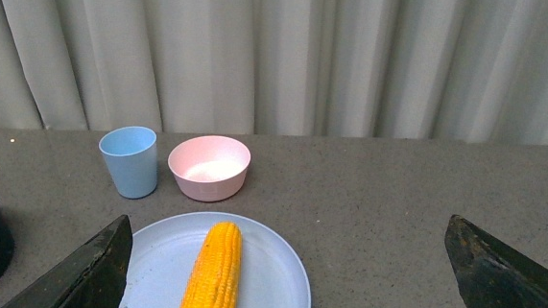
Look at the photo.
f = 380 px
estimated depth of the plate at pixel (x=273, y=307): 0.384 m.
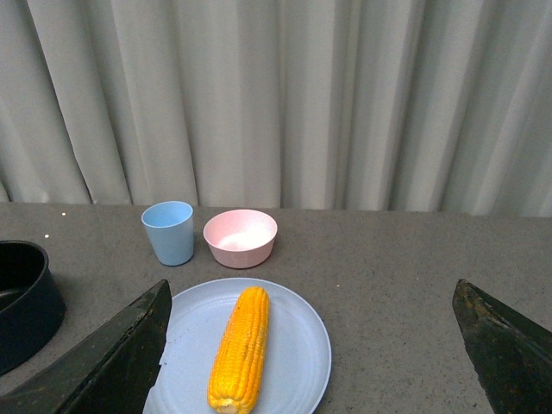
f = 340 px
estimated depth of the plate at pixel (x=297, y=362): 0.386 m.
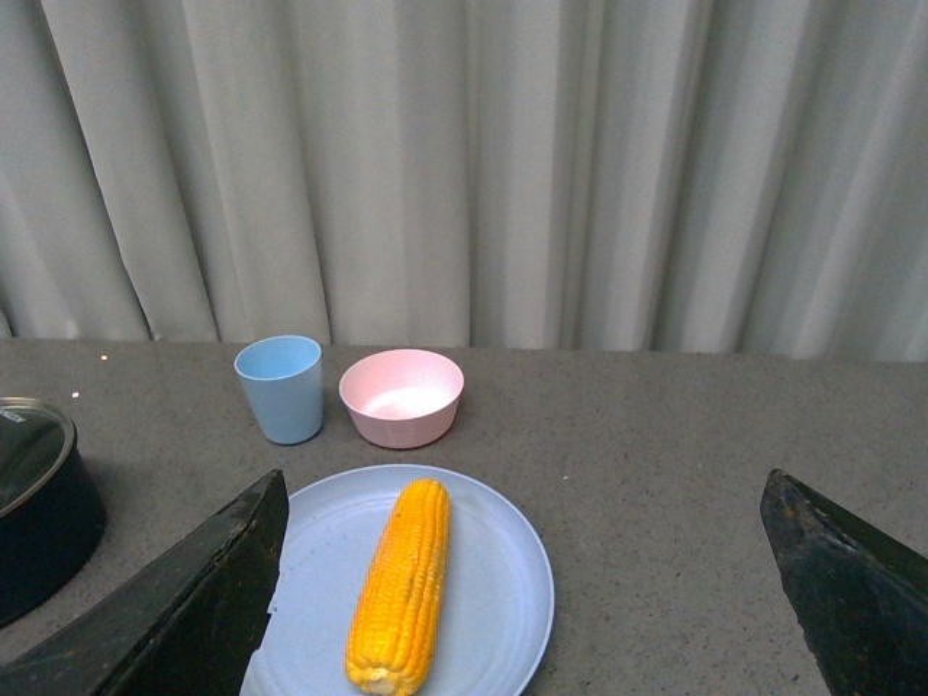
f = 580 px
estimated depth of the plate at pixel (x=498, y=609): 0.384 m.
